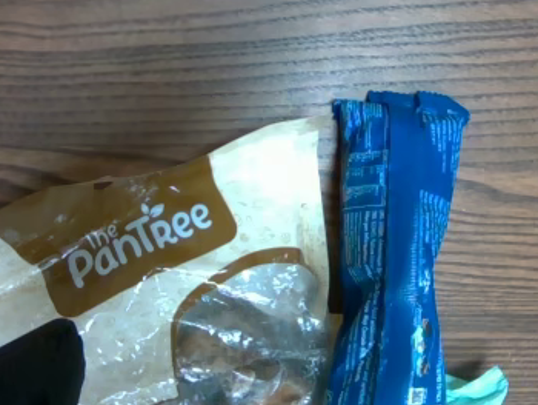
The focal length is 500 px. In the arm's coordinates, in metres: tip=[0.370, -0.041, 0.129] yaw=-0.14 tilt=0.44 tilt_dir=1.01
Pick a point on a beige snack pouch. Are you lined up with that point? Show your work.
Beige snack pouch: at (171, 256)
Where the gripper would land: (285, 241)
Offset right in the image ≈ -0.043 m
Offset up in the image ≈ -0.003 m
Image right, in the arm's axes = (cos(yaw), sin(yaw)) = (cos(-0.14), sin(-0.14)) = (0.990, -0.140)
Image up, in the arm's axes = (-sin(yaw), cos(yaw)) = (0.140, 0.990)
Move = offset right * image right + offset up * image up = -0.043 * (0.990, -0.140) + (-0.003) * (0.140, 0.990) = (-0.043, 0.003) m
New position = tip + move = (0.370, -0.041) + (-0.043, 0.003) = (0.327, -0.038) m
Length of the move = sqrt((-0.043)^2 + 0.003^2) = 0.043 m
Lined up (within 0.02 m)? 0.043 >= 0.02, so no
